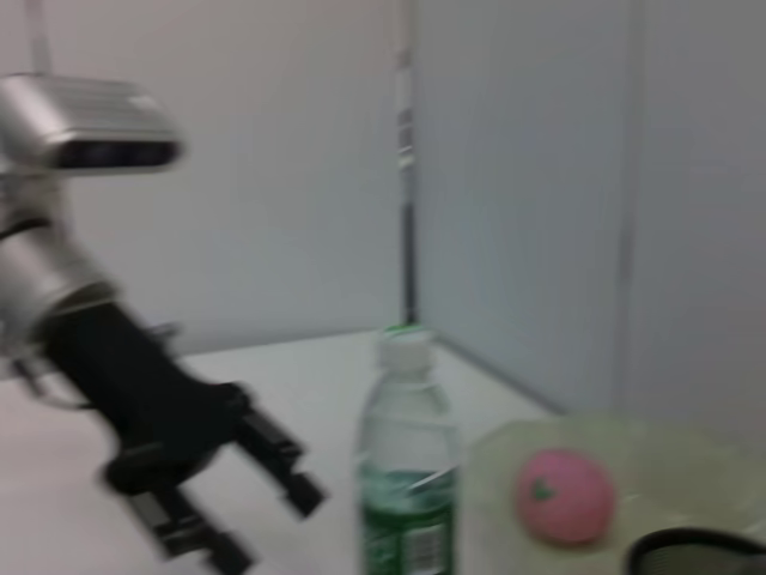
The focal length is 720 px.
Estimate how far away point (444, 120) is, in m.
0.851
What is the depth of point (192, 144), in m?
0.835
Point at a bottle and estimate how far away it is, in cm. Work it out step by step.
Location: (408, 461)
Edge pixels: (358, 450), (459, 450)
Apparent size = 459 - 358 = 101 px
Real size: about 5.6 cm
Distance from the camera = focal length * real size / apparent size = 720 * 5.6 / 101 = 39.9 cm
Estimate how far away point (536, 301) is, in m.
0.737
